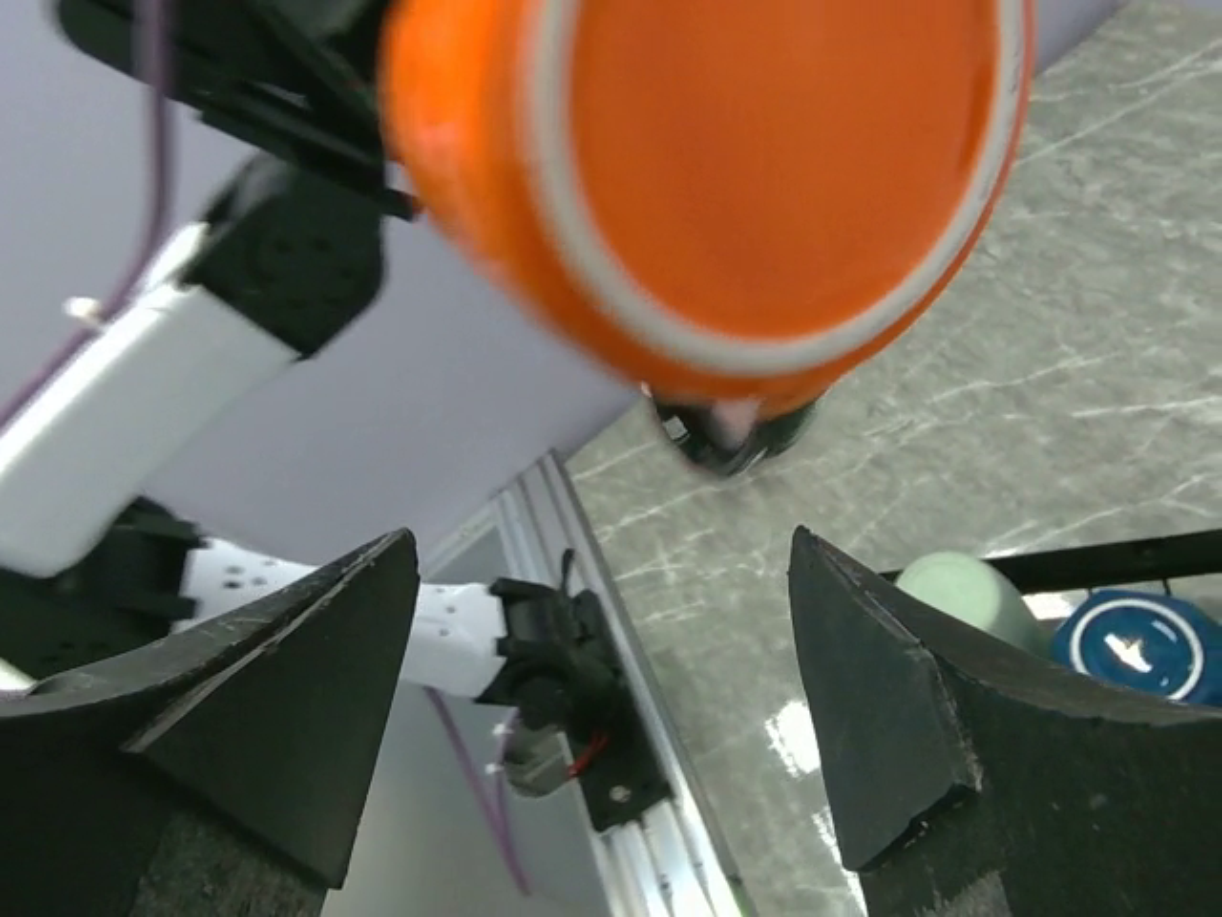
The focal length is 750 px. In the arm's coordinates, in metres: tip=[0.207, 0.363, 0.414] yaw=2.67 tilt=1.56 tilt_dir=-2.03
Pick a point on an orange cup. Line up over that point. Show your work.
Orange cup: at (736, 191)
Spot straight below the gripper: (1028, 871)
Offset right in the picture ≈ 0.058 m, after correcting for the viewing angle (in raw pixels, the point is left of the landing spot)
Offset up in the picture ≈ 0.006 m
Picture right, in the arm's axes = (cos(yaw), sin(yaw)) = (cos(2.67), sin(2.67)) = (-0.891, 0.454)
Picture up, in the arm's axes = (-sin(yaw), cos(yaw)) = (-0.454, -0.891)
Move = offset right · picture right + offset up · picture up = 0.058 · (-0.891, 0.454) + 0.006 · (-0.454, -0.891) = (-0.054, 0.021) m
Goal = tip + move = (0.207, 0.363) + (-0.054, 0.021) = (0.153, 0.384) m
Distance to move = √((-0.054)² + 0.021²) = 0.058 m
Already lined up (within 0.02 m)? 0.058 ≥ 0.02, so no
